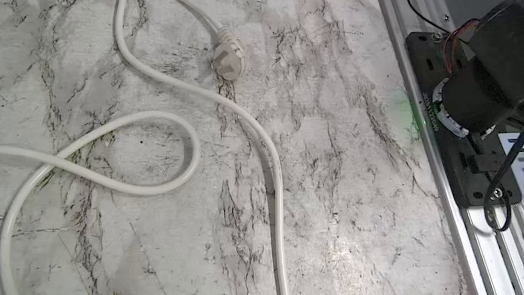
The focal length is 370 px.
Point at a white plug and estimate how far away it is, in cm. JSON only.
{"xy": [229, 59], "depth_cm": 36.0}
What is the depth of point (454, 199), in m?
0.370
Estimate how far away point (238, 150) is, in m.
0.347
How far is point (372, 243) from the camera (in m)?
0.335
